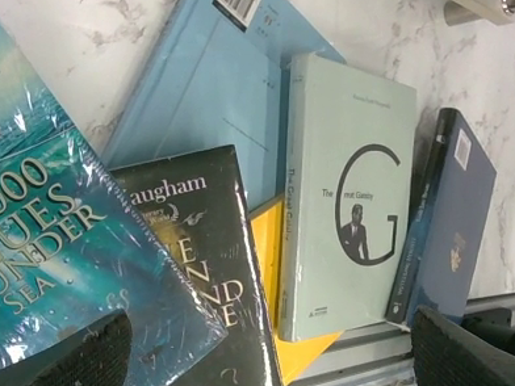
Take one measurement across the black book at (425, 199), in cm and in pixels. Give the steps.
Physical span ≈ 21.4 cm
Endpoints: (394, 322), (449, 109)
Span in pixels = √((449 − 394)² + (322 − 109)²) = 220 px
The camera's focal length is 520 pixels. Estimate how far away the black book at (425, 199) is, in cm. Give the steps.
Distance = focal length × physical span ÷ span in pixels = 520 × 21.4 ÷ 220 = 50.6 cm
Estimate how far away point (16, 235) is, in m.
0.265
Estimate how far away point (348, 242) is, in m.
0.429
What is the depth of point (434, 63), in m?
0.536
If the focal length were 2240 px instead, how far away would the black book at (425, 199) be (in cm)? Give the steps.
Distance = focal length × physical span ÷ span in pixels = 2240 × 21.4 ÷ 220 = 217.9 cm
